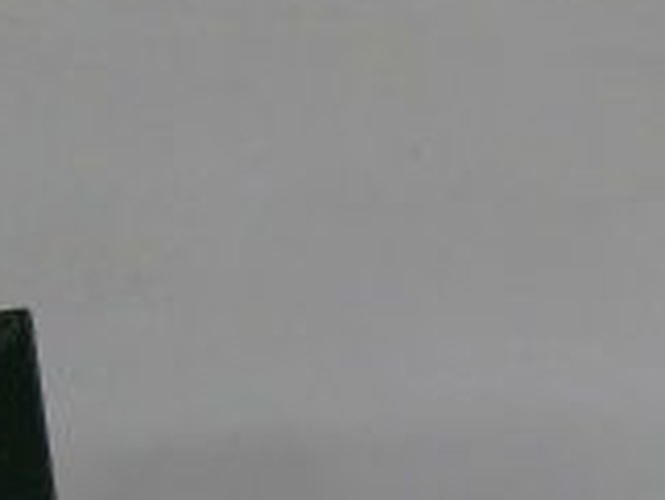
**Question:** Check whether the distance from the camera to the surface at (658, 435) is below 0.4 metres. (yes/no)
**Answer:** yes

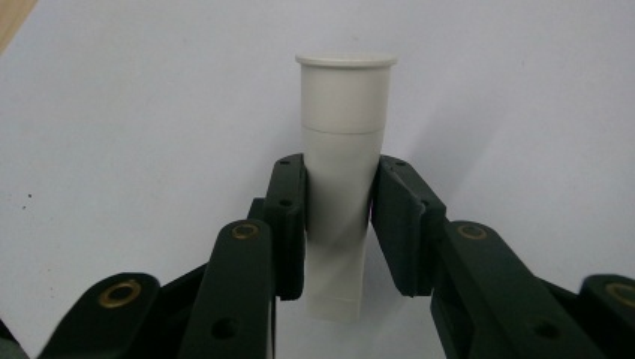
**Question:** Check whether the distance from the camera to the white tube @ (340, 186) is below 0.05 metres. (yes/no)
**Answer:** no

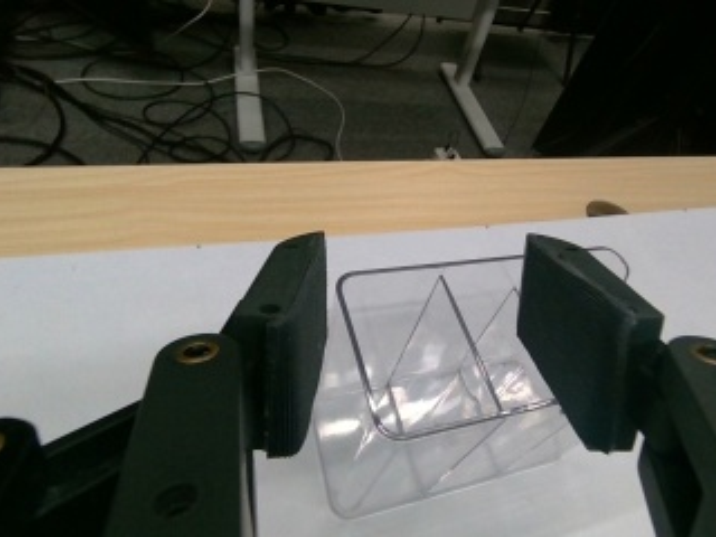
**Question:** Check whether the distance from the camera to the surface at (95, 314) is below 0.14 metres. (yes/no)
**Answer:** no

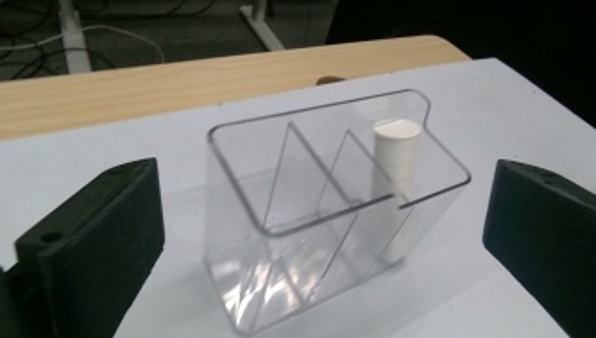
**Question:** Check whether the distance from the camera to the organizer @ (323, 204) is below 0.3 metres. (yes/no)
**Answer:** yes

